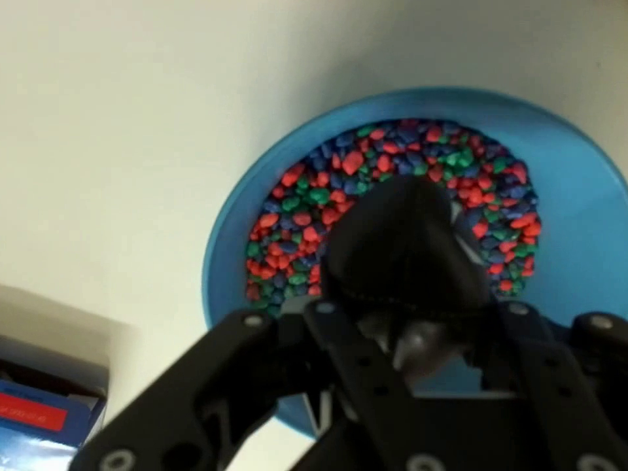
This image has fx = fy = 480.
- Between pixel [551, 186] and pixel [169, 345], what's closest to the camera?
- Pixel [551, 186]
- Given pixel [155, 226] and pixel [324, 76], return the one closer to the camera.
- Pixel [324, 76]
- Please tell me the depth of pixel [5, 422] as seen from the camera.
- 26.7 cm
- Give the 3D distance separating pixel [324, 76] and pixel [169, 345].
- 18.3 cm
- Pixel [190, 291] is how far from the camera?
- 27.3 cm
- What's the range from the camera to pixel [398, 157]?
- 20.0 cm
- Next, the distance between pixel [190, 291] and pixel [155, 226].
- 4.4 cm
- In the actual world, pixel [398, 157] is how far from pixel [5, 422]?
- 25.9 cm
